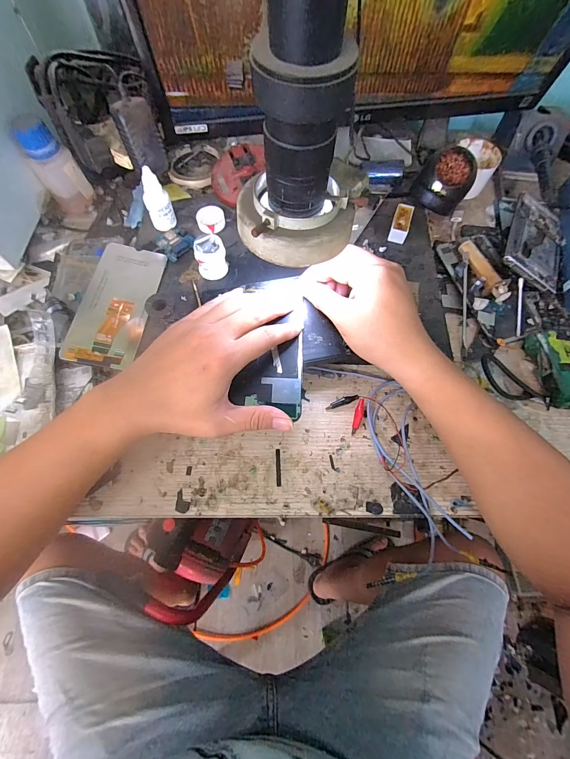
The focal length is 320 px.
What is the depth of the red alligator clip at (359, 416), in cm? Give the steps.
Edges: (361, 398), (354, 434)
Physical size ≈ 3.9 cm
Size in the image = √((361 − 354)² + (434 − 398)²) = 37 px
Distance from the camera = focal length × physical size ÷ size in the image = 320 × 3.9 ÷ 37 = 33.7 cm
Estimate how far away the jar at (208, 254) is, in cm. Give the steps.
Edges: (210, 234), (210, 281)
Physical size ≈ 5.5 cm
Size in the image = 281 − 234 = 47 px
Distance from the camera = focal length × physical size ÷ size in the image = 320 × 5.5 ÷ 47 = 37.4 cm
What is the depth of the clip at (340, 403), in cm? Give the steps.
Edges: (326, 407), (359, 396)
Physical size ≈ 3.8 cm
Size in the image = √((359 − 326)² + (407 − 396)²) = 35 px
Distance from the camera = focal length × physical size ÷ size in the image = 320 × 3.8 ÷ 35 = 34.7 cm
